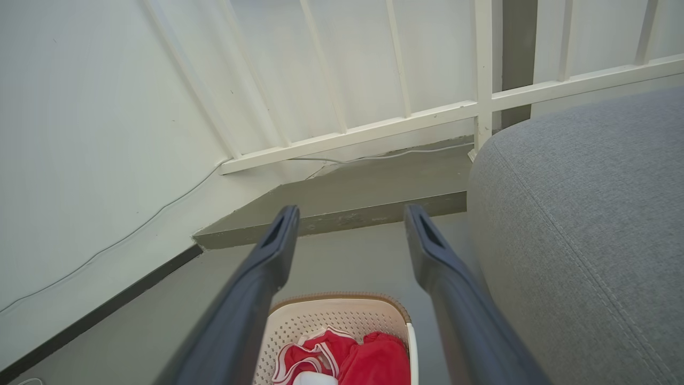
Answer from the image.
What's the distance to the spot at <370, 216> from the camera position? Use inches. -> About 30.7 inches from the camera.
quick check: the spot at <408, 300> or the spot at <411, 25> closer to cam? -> The spot at <408, 300> is closer.
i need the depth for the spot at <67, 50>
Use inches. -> Close to 23.6 inches.
